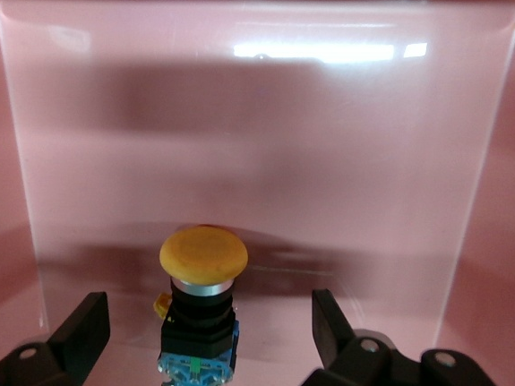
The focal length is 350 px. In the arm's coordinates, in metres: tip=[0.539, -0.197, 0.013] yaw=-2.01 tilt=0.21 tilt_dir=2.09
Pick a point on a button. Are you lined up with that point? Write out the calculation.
Button: at (202, 295)
Spot straight below the gripper: (211, 301)
Error right in the image ≈ -0.002 m
Error up in the image ≈ 0.009 m
Image right, in the arm's axes = (cos(yaw), sin(yaw)) = (cos(-2.01), sin(-2.01)) = (-0.425, -0.905)
Image up, in the arm's axes = (-sin(yaw), cos(yaw)) = (0.905, -0.425)
Move = error right · image right + error up · image up = -0.002 · (-0.425, -0.905) + 0.009 · (0.905, -0.425) = (0.009, -0.002) m
Goal = tip + move = (0.539, -0.197) + (0.009, -0.002) = (0.548, -0.199) m
Length of the move = √(0.009² + (-0.002)²) = 0.009 m
Lined up (within 0.02 m)? 0.009 < 0.02, so yes
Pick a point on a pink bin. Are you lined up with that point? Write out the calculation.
Pink bin: at (241, 138)
Spot straight below the gripper: (211, 301)
Error right in the image ≈ 0.013 m
Error up in the image ≈ 0.075 m
Image right, in the arm's axes = (cos(yaw), sin(yaw)) = (cos(-2.01), sin(-2.01)) = (-0.425, -0.905)
Image up, in the arm's axes = (-sin(yaw), cos(yaw)) = (0.905, -0.425)
Move = error right · image right + error up · image up = 0.013 · (-0.425, -0.905) + 0.075 · (0.905, -0.425) = (0.062, -0.044) m
Goal = tip + move = (0.539, -0.197) + (0.062, -0.044) = (0.601, -0.241) m
Length of the move = √(0.062² + (-0.044)²) = 0.076 m
Lined up (within 0.02 m)? 0.076 ≥ 0.02, so no
